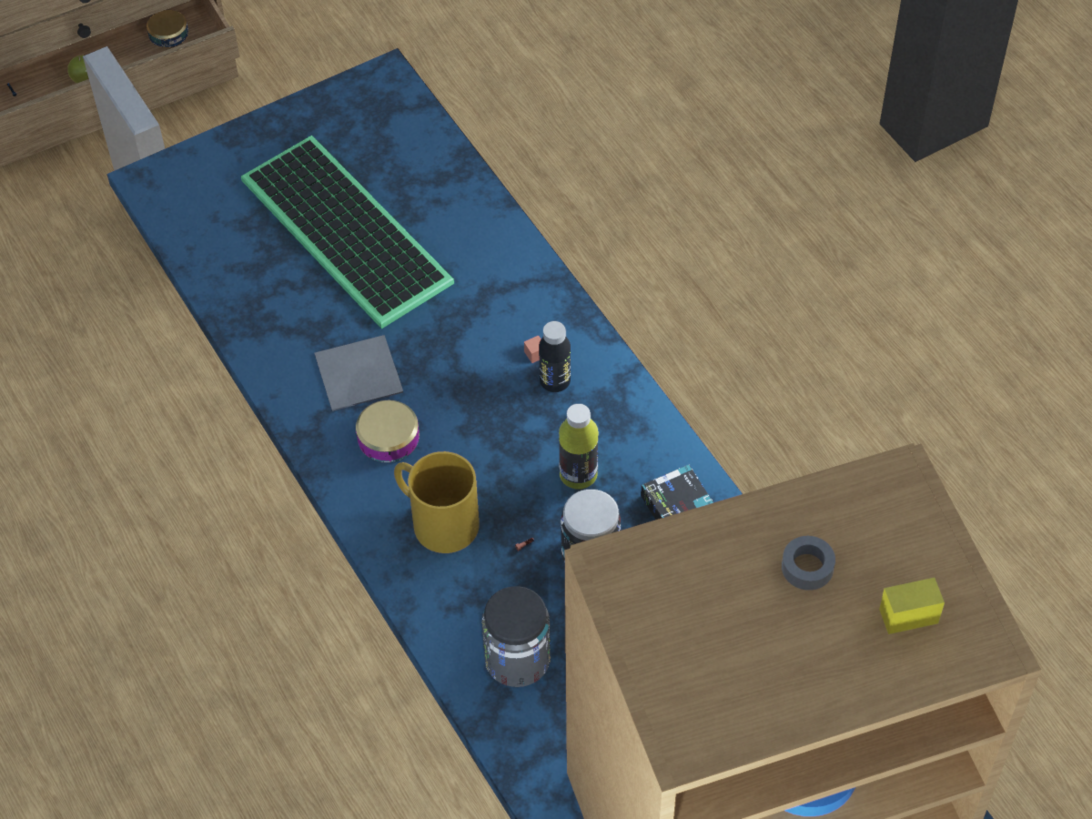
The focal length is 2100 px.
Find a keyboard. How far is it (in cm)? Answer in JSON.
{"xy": [348, 231], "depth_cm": 309.1}
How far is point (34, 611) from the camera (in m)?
3.832
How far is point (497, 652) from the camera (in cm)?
261.7
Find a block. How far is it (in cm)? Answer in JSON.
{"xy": [911, 605], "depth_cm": 208.0}
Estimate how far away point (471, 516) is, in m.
2.760
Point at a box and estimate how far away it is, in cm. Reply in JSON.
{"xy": [674, 493], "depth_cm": 281.3}
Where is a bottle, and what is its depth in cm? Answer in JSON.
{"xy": [578, 449], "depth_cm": 277.2}
